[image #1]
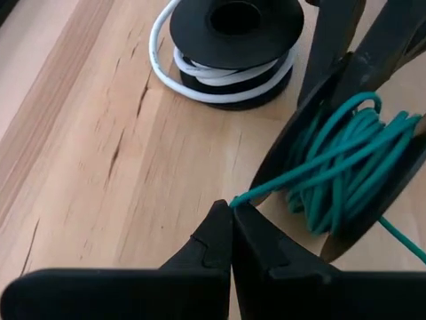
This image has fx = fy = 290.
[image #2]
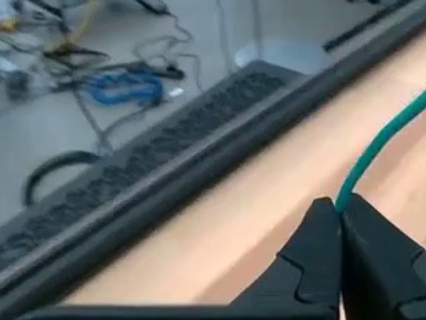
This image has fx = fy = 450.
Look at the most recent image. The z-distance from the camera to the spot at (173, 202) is two hundred seventy-five millimetres.
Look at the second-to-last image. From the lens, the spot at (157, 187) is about one hundred forty-three millimetres away.
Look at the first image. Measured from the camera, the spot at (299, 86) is one hundred sixty-three millimetres away.
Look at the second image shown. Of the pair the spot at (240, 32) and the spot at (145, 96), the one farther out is the spot at (240, 32).
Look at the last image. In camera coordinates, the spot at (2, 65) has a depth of two thousand two hundred eleven millimetres.
